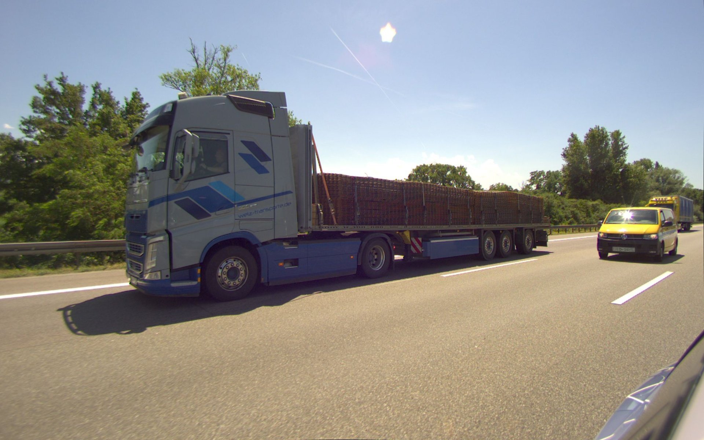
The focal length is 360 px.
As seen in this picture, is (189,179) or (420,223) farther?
(420,223)

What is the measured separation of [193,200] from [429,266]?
23.4ft

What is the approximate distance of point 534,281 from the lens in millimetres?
8323

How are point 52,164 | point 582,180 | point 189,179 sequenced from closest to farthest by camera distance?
point 189,179
point 52,164
point 582,180

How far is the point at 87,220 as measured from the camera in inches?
463

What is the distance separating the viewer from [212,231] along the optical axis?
6.33m

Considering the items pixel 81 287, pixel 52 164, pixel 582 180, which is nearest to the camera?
pixel 81 287

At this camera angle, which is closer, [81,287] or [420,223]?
[81,287]

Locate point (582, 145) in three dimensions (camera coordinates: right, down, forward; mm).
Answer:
(49582, -14261, 76863)

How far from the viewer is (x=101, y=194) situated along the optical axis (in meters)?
12.5

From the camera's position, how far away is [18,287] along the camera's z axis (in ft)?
24.9

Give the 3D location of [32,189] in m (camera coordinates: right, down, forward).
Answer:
(-19.70, -1.56, 22.78)

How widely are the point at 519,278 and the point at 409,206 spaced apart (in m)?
3.24

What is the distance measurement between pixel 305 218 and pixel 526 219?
10986 millimetres

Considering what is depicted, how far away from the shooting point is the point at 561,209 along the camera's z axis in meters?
42.8

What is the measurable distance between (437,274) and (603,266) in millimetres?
5726

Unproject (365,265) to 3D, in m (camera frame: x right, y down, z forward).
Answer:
(0.43, 1.13, 8.70)

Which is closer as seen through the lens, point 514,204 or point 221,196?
point 221,196

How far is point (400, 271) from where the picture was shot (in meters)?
9.91

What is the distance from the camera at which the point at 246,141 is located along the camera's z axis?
667 cm

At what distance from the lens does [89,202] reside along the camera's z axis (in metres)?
12.7

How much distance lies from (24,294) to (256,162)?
17.7 feet

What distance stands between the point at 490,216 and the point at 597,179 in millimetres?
79921
